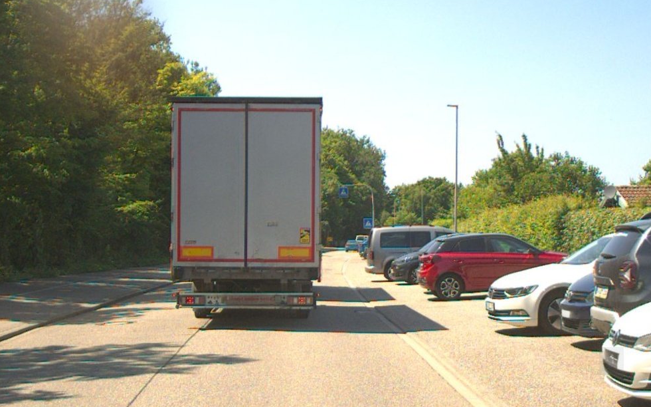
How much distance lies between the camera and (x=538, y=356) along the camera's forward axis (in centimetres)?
1293

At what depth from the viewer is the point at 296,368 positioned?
12.1m

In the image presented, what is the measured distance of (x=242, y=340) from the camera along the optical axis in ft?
50.0

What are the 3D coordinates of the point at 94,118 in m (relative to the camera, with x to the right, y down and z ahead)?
(-9.25, -3.22, 42.86)

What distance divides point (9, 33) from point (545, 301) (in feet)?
67.1

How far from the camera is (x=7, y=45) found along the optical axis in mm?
29757

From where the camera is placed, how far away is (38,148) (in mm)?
35780

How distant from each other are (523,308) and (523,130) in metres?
44.5

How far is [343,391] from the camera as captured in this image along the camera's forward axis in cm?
1044

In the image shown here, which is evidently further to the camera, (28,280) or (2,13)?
(28,280)

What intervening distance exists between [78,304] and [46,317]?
371 cm

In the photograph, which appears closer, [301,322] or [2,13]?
[301,322]

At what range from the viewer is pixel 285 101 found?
1788cm

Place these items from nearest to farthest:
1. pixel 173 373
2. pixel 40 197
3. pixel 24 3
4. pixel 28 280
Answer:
1. pixel 173 373
2. pixel 24 3
3. pixel 28 280
4. pixel 40 197

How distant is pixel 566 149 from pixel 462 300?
23.7m

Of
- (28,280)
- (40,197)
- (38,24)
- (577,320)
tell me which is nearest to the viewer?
(577,320)

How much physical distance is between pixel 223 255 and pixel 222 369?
5673 millimetres

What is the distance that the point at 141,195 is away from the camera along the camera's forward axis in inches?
2475

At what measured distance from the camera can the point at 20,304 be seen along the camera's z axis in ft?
76.5

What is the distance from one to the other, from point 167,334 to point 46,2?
17.3m

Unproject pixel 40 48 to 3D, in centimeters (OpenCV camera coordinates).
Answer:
(-792, -408, 2971)

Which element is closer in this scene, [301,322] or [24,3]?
[301,322]

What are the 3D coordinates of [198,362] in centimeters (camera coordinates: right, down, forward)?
(-151, 180, 1266)
